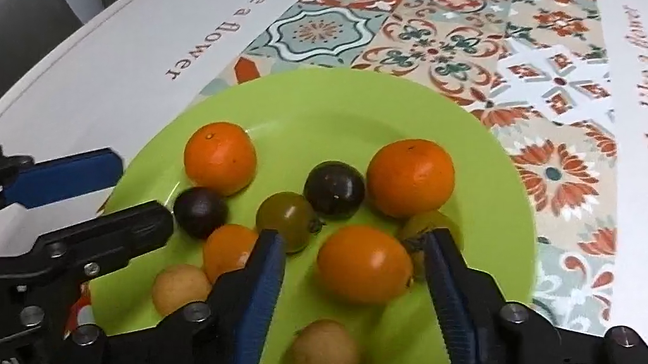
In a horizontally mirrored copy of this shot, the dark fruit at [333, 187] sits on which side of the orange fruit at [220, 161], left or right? left
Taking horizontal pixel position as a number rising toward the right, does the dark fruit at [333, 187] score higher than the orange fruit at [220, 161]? yes
